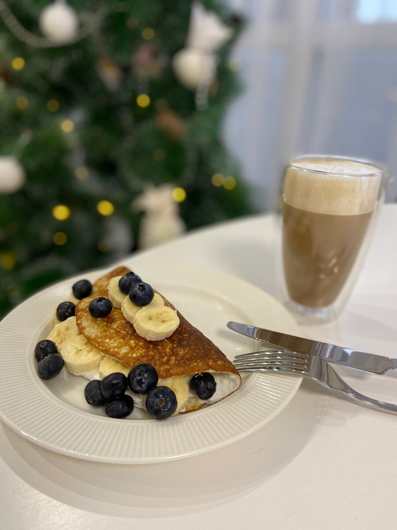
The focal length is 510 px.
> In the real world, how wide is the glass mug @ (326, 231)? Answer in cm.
~7.4 cm
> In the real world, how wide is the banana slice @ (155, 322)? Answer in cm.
~3.2 cm
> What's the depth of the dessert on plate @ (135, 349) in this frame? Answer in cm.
~34.6 cm
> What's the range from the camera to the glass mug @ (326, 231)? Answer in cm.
~41.8 cm
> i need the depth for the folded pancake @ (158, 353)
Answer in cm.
~34.5 cm
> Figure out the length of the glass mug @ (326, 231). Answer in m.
~0.140 m
